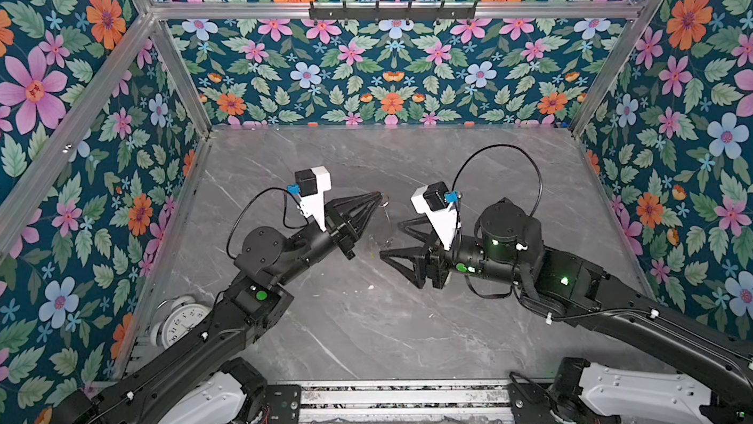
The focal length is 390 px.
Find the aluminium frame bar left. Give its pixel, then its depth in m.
(22, 209), 0.593 m
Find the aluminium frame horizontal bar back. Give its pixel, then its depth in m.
(160, 12), 0.945 m
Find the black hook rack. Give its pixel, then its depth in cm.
(411, 13), 94.0 cm
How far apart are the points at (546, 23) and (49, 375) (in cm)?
129.3
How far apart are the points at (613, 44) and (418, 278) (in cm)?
88.9
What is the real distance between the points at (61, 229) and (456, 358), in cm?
80.8
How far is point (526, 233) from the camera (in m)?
0.47
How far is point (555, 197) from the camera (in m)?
1.07
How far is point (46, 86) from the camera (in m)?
0.68
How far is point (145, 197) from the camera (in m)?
0.98
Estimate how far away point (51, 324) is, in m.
0.70
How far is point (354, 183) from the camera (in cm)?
109.9
